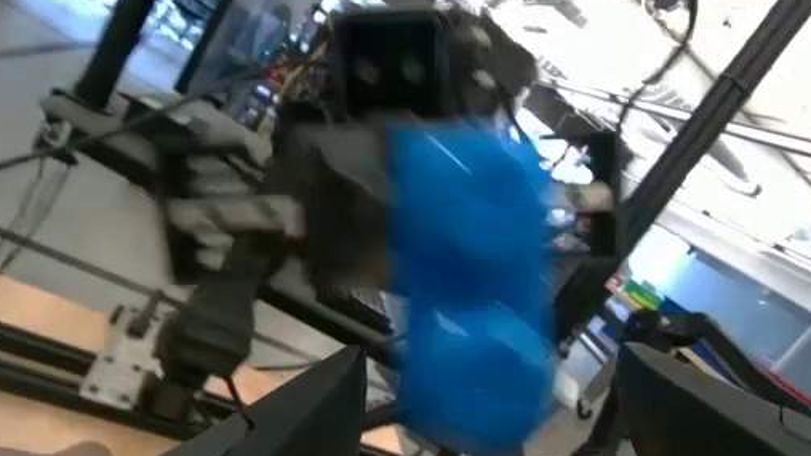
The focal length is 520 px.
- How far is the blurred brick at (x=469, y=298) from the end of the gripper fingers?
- 0.015 m
